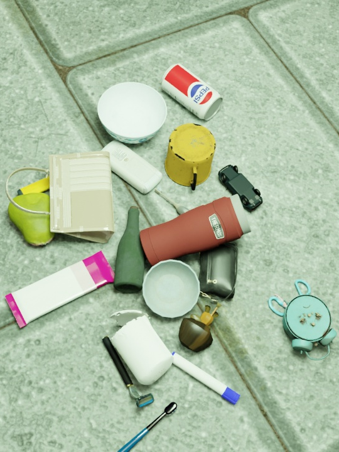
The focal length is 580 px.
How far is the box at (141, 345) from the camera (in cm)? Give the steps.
Edge pixels: (124, 324), (160, 378)
Physical span across the view ≈ 11.4 cm
Span in pixels = √((160 − 124)² + (378 − 324)²) = 65 px
Distance from the camera = focal length × physical span ÷ span in pixels = 580 × 11.4 ÷ 65 = 101.7 cm
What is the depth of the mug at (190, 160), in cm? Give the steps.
Edge pixels: (192, 123), (193, 190)
Physical span across the view ≈ 13.8 cm
Span in pixels = √((193 − 192)² + (190 − 123)²) = 67 px
Distance from the camera = focal length × physical span ÷ span in pixels = 580 × 13.8 ÷ 67 = 119.5 cm
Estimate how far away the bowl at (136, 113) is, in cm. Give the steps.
Edge pixels: (97, 113), (167, 113)
Physical span across the view ≈ 15.0 cm
Span in pixels = 167 − 97 = 70 px
Distance from the camera = focal length × physical span ÷ span in pixels = 580 × 15.0 ÷ 70 = 124.3 cm
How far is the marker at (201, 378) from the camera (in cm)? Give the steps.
Edge pixels: (172, 355), (237, 400)
Physical span across the view ≈ 14.3 cm
Span in pixels = √((237 − 172)² + (400 − 355)²) = 79 px
Distance from the camera = focal length × physical span ÷ span in pixels = 580 × 14.3 ÷ 79 = 105.0 cm
